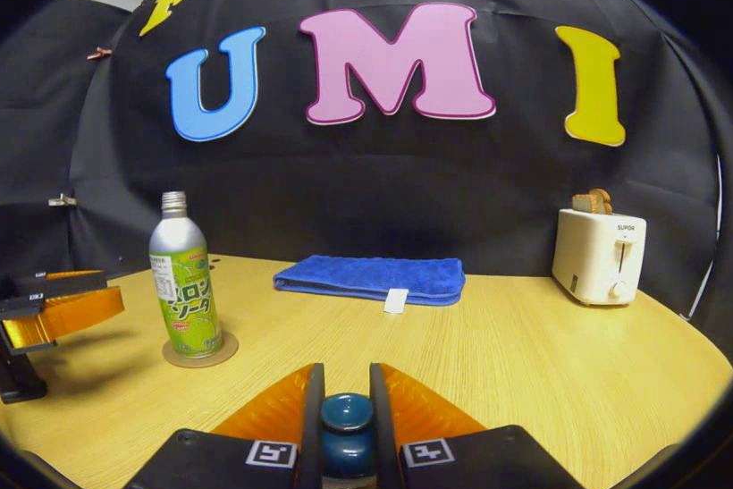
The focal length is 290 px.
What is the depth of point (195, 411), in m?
0.193
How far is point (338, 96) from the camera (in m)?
0.545
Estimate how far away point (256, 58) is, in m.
0.546
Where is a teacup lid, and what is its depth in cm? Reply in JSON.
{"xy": [346, 423], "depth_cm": 9.1}
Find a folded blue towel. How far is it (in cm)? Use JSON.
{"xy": [370, 277], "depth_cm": 57.5}
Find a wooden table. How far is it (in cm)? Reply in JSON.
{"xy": [532, 362], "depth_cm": 25.1}
